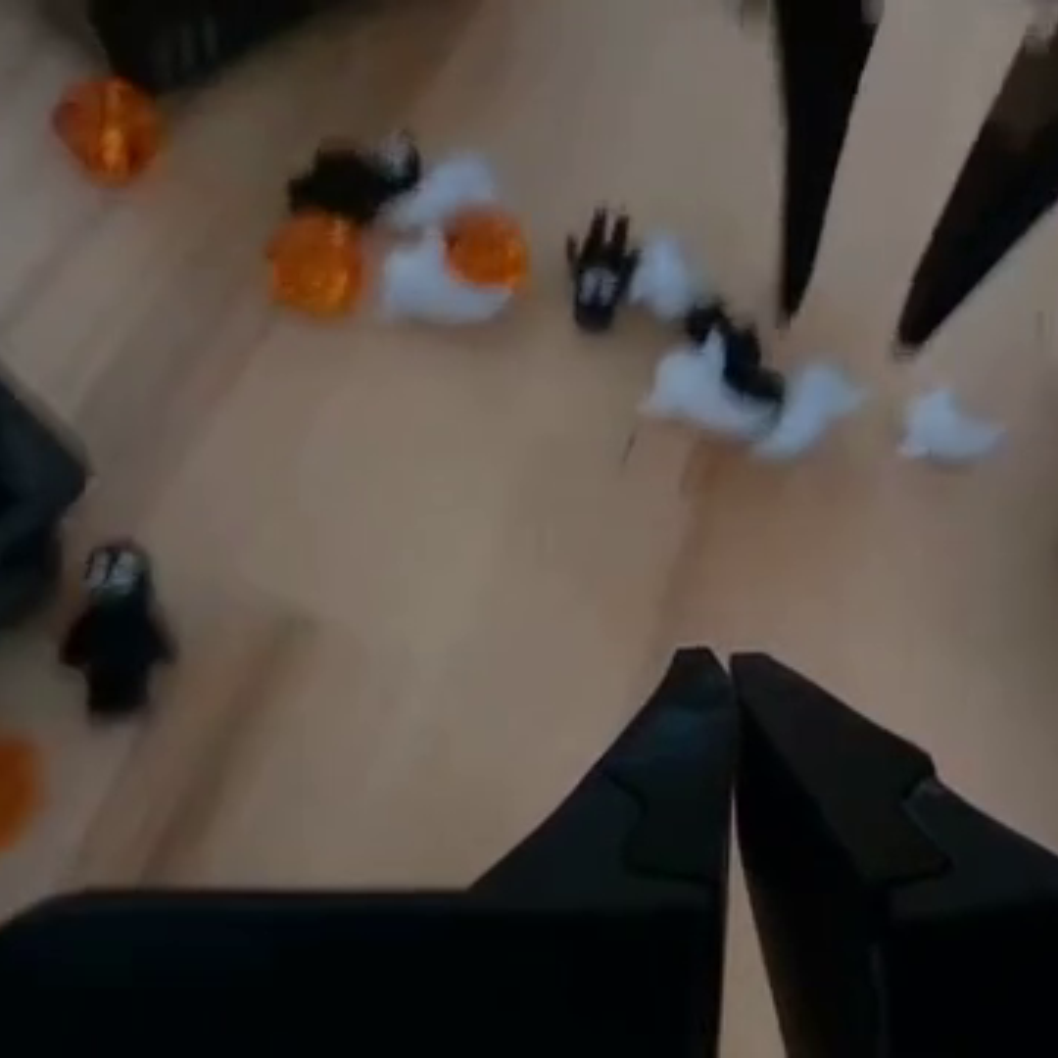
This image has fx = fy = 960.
<question>The orange ball at (489,260) and the orange pumpkin at (104,113): distance?
A) 9.9 cm
B) 4.6 cm
C) 6.8 cm
D) 3.2 cm</question>
<answer>A</answer>
<question>gripper aperture needed for the orange ball at (489,260)?
A) 3.2 cm
B) 2.0 cm</question>
<answer>B</answer>
<question>what is distance of the orange pumpkin at (104,113) to the camera
A) 23.2 cm
B) 12.1 cm
C) 6.3 cm</question>
<answer>A</answer>
<question>How far away from the viewer does the orange ball at (489,260) sit?
A) 16.3 cm
B) 24.4 cm</question>
<answer>B</answer>
